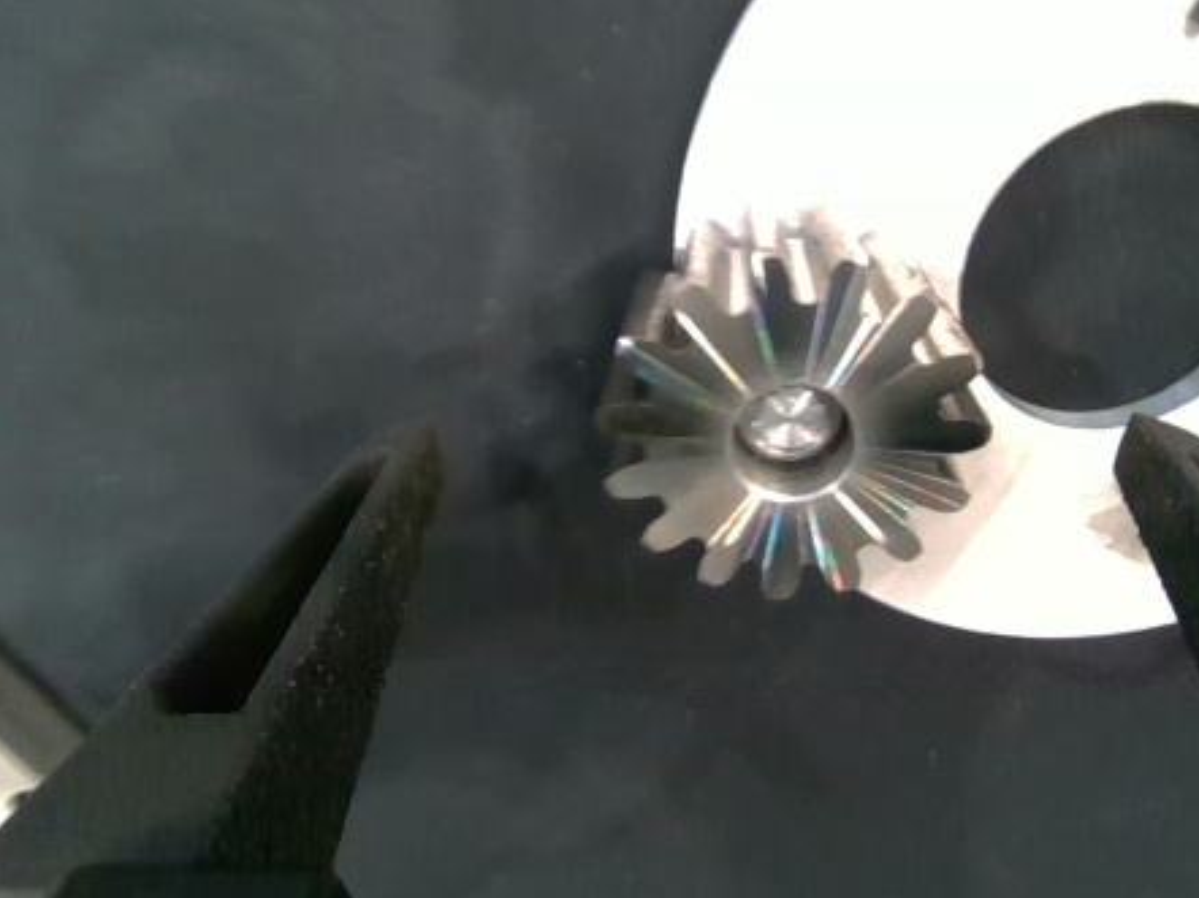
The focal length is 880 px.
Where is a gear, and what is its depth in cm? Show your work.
Pixel: (790, 413)
Edges: (617, 355), (951, 461)
Size in pixels = √((951 − 617)² + (461 − 355)²) = 350 px
Physical size ≈ 4.4 cm
Depth = focal length × physical size / size in pixels = 880 × 4.4 / 350 = 11.1 cm
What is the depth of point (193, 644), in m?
0.083
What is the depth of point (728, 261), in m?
0.113
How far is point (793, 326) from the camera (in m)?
0.105
